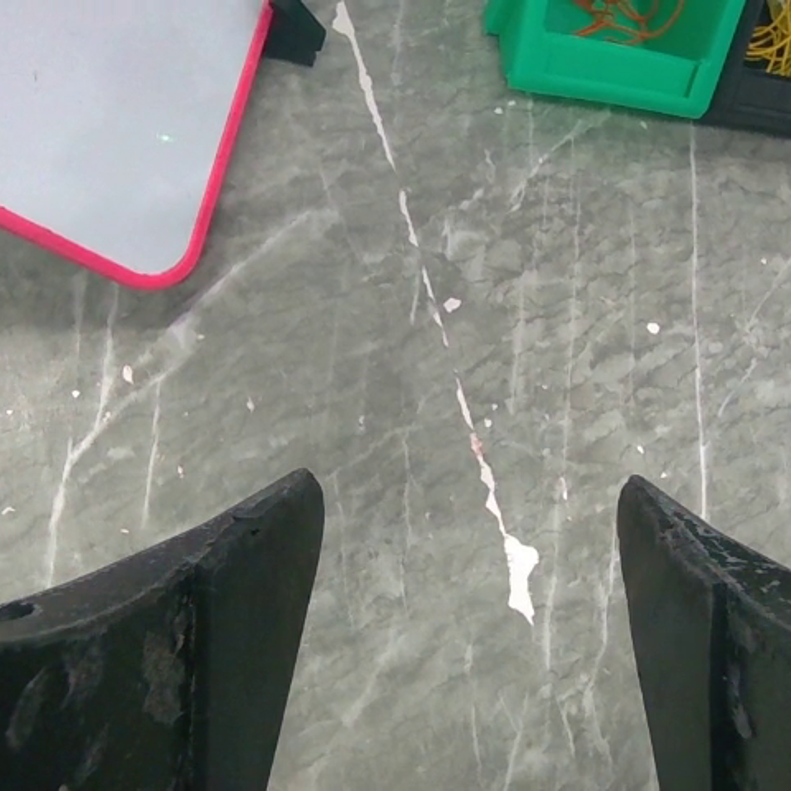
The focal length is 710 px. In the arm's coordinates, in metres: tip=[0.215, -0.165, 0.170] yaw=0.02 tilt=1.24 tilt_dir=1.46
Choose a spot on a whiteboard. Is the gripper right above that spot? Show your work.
Whiteboard: at (45, 107)
Where the gripper would land: (341, 561)
Gap right in the picture ≈ -0.124 m
Gap up in the picture ≈ 0.142 m
Picture right, in the arm's axes = (cos(yaw), sin(yaw)) = (cos(0.02), sin(0.02)) = (1.000, 0.020)
Picture up, in the arm's axes = (-sin(yaw), cos(yaw)) = (-0.020, 1.000)
Move = gap right × picture right + gap up × picture up = -0.124 × (1.000, 0.020) + 0.142 × (-0.020, 1.000) = (-0.127, 0.140) m
Goal = tip + move = (0.215, -0.165) + (-0.127, 0.140) = (0.088, -0.025) m
Length of the move = √((-0.127)² + 0.140²) = 0.189 m
Lined up (within 0.02 m)? 0.189 ≥ 0.02, so no
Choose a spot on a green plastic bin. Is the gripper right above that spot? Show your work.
Green plastic bin: at (651, 74)
Where the gripper would land: (341, 561)
Gap right in the picture ≈ 0.135 m
Gap up in the picture ≈ 0.256 m
Picture right, in the arm's axes = (cos(yaw), sin(yaw)) = (cos(0.02), sin(0.02)) = (1.000, 0.020)
Picture up, in the arm's axes = (-sin(yaw), cos(yaw)) = (-0.020, 1.000)
Move = gap right × picture right + gap up × picture up = 0.135 × (1.000, 0.020) + 0.256 × (-0.020, 1.000) = (0.130, 0.259) m
Goal = tip + move = (0.215, -0.165) + (0.130, 0.259) = (0.345, 0.094) m
Length of the move = √(0.130² + 0.259²) = 0.290 m
Lined up (within 0.02 m)? 0.290 ≥ 0.02, so no
